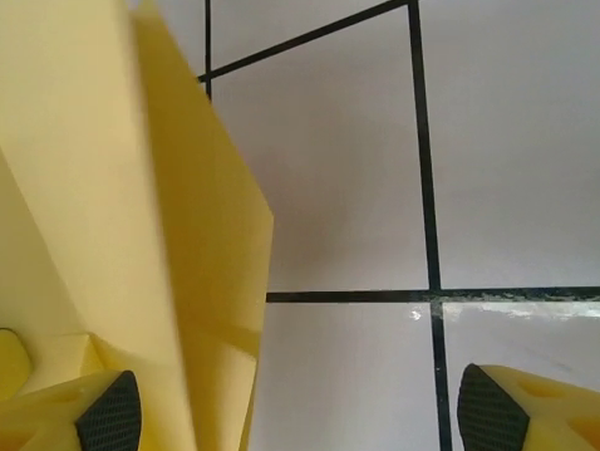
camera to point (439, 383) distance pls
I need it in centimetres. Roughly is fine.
15 cm.
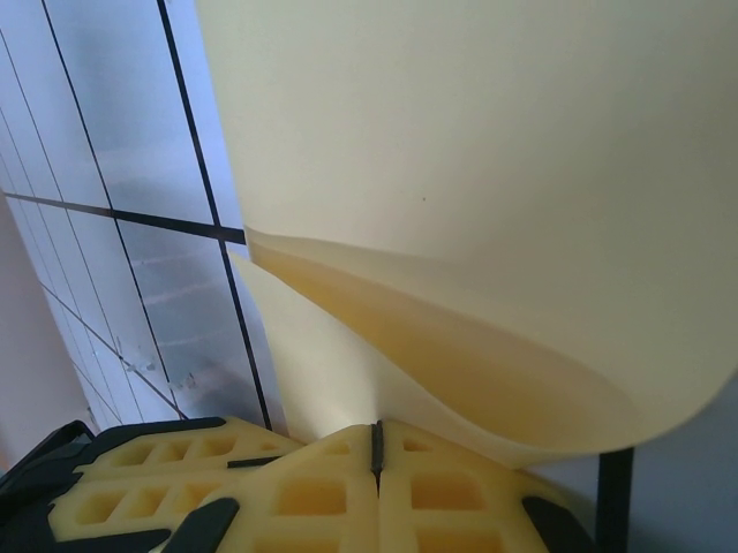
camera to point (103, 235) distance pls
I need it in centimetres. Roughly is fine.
22 cm.
